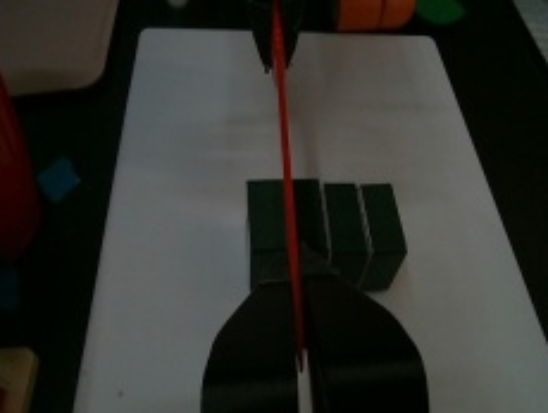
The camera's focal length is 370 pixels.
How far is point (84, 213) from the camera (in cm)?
24.3
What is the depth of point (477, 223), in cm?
25.8
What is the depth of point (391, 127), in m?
0.297
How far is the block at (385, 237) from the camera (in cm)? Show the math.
Actual span: about 2.0 cm
Edges: (368, 237), (403, 237)
Apparent span = 403 - 368 = 35 px
Distance = focal length * actual span / apparent span = 370 * 2.0 / 35 = 21.1 cm
